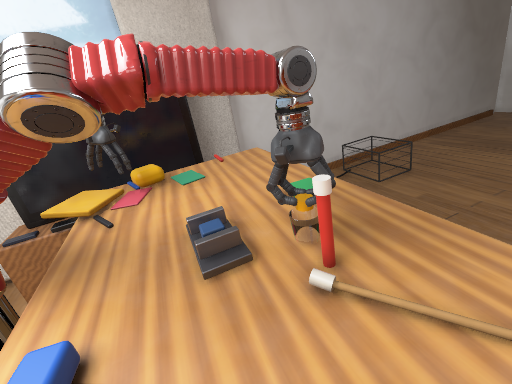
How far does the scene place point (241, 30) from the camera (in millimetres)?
2283

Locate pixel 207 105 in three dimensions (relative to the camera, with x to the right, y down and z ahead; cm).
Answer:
(-41.3, -73.6, 222.8)

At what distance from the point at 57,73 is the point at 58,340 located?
1.312 ft

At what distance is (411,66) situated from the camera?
3.10m

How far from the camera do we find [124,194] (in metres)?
1.05

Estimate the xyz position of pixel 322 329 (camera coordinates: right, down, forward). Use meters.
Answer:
(0.089, 0.183, 0.349)

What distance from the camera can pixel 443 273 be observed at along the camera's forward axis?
397mm

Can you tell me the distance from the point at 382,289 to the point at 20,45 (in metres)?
0.55

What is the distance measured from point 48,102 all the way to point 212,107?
206.8 cm

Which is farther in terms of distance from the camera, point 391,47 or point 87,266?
point 391,47

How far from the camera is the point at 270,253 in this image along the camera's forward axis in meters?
0.52

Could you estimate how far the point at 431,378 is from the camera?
27.4 centimetres

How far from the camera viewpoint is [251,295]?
0.43 meters

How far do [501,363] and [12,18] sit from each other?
8.876ft

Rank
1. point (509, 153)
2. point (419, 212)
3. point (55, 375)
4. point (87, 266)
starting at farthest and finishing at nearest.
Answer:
point (509, 153), point (87, 266), point (419, 212), point (55, 375)

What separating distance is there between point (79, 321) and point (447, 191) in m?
2.51

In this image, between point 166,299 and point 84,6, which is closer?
point 166,299

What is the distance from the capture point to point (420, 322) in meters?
0.33

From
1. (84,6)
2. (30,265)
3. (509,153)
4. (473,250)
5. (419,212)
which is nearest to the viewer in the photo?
(473,250)

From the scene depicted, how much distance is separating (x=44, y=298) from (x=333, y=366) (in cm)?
55.8

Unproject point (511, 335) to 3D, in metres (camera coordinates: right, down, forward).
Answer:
(0.282, 0.158, 0.289)

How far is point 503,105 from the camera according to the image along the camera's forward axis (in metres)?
3.89

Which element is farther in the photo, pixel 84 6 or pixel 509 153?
pixel 509 153
